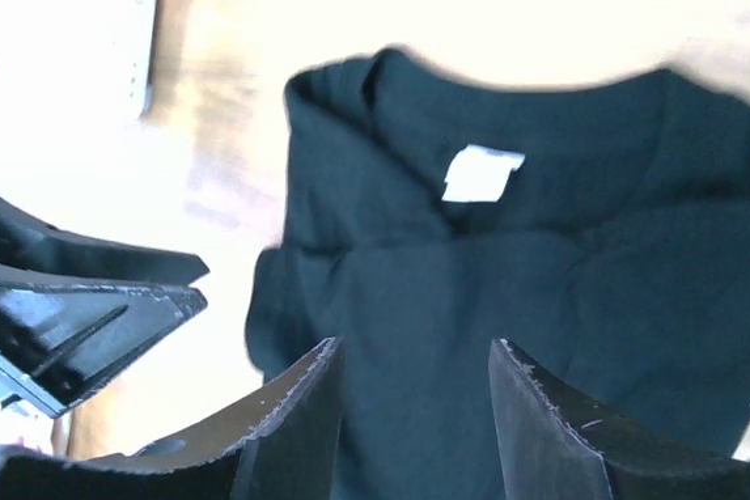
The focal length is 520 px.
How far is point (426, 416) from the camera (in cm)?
28.4
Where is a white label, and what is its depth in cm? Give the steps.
Pixel: (478, 173)
Edges: (478, 200), (489, 148)
Span in pixels = √((489 - 478)² + (200 - 148)²) = 53 px
Actual span ≈ 2.6 cm
Depth = focal length × actual span / span in pixels = 520 × 2.6 / 53 = 25.5 cm
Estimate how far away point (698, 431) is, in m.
0.207
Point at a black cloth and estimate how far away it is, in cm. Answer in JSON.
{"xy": [649, 254], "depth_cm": 21.8}
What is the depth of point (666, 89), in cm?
20.9
